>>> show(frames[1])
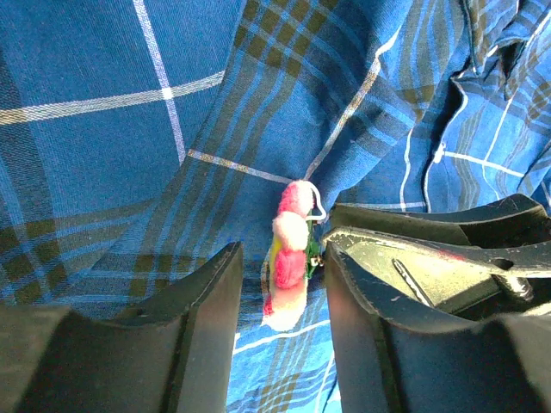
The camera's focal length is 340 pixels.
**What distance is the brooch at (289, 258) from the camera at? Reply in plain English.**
Its depth is about 142 millimeters.

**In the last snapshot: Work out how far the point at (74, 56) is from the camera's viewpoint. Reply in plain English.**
The camera is 92 millimeters from the point at (74, 56).

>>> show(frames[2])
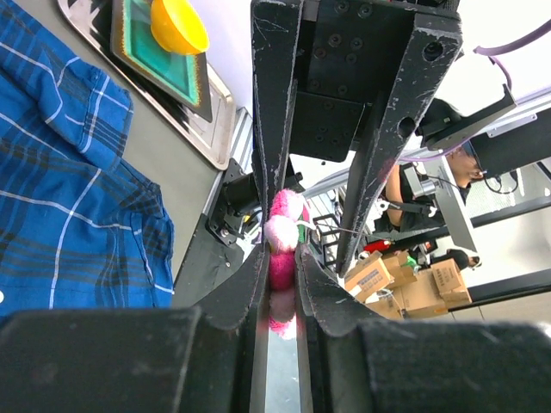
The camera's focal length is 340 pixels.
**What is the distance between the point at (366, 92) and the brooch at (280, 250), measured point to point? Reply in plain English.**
About 97 millimeters.

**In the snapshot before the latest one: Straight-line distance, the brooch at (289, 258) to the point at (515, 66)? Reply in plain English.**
roughly 213 millimeters

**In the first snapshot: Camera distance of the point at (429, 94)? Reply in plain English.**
The camera is 154 millimeters from the point at (429, 94).

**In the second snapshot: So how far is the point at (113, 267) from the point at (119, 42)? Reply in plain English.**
Around 318 millimeters, point to point.

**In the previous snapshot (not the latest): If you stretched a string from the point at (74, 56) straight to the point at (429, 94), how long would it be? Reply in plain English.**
It's about 141 millimeters.

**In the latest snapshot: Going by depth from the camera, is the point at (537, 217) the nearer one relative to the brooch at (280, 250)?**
No

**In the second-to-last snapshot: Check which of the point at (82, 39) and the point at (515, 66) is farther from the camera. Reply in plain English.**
It would be the point at (515, 66).

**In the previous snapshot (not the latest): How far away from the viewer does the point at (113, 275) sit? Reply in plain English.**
Approximately 126 millimeters.

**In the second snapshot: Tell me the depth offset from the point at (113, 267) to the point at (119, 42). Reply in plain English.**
Around 106 millimeters, I think.

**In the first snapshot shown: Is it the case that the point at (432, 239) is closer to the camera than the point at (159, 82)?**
No

